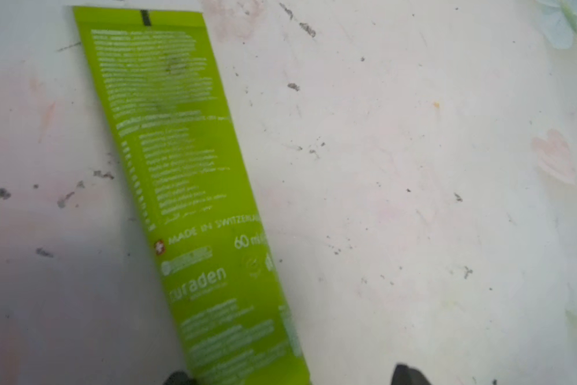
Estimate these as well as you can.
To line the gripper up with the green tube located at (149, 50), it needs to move 0.050 metres left.
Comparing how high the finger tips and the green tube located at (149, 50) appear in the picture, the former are lower.
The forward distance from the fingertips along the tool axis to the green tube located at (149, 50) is 0.068 metres.
